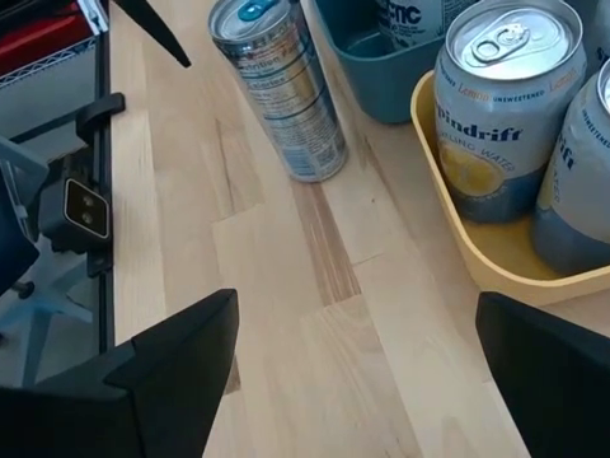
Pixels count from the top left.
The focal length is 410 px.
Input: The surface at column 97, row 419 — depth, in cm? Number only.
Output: 5.1
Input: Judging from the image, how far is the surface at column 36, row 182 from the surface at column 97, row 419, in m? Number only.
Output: 1.253
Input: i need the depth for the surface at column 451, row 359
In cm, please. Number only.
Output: 23.7
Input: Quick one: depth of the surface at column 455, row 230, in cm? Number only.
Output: 21.3
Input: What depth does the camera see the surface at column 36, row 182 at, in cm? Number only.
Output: 109.5
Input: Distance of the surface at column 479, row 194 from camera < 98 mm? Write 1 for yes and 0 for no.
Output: 0
